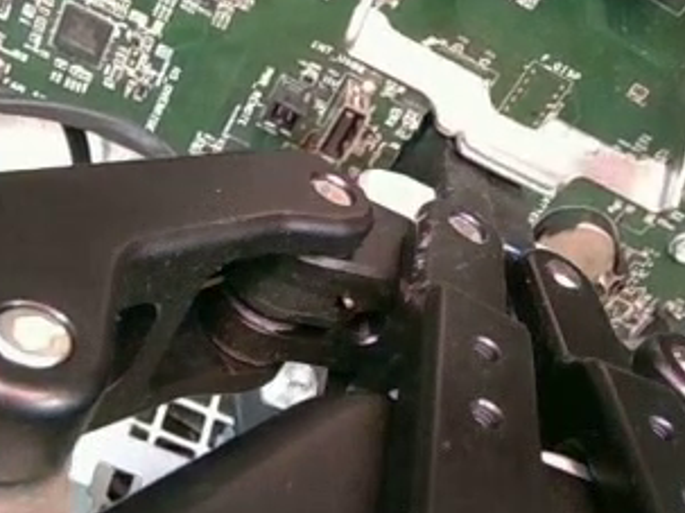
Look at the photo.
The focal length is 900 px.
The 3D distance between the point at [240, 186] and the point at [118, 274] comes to 0.026 metres.
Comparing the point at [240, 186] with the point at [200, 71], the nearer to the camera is the point at [240, 186].
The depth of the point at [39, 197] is 0.086 metres.
